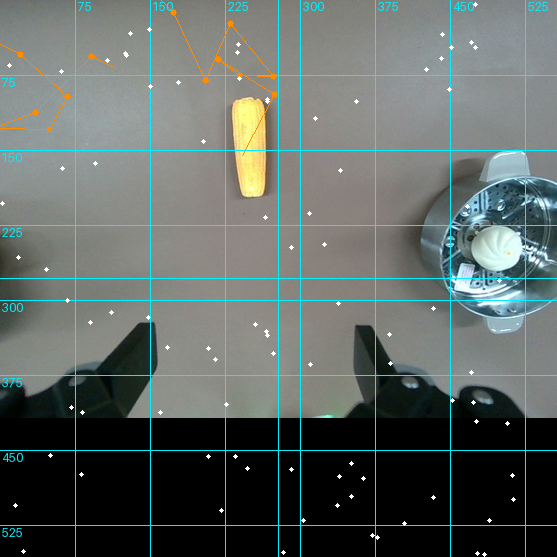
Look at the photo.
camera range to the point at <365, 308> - 64 centimeters
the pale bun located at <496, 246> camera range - 52 centimeters
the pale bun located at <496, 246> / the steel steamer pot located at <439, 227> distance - 9 centimeters
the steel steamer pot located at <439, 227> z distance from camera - 55 centimeters
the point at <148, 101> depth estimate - 54 centimeters
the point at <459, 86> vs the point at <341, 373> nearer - the point at <459, 86>
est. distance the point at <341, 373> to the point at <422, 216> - 35 centimeters
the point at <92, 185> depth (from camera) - 57 centimeters
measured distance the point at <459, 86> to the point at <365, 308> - 42 centimeters
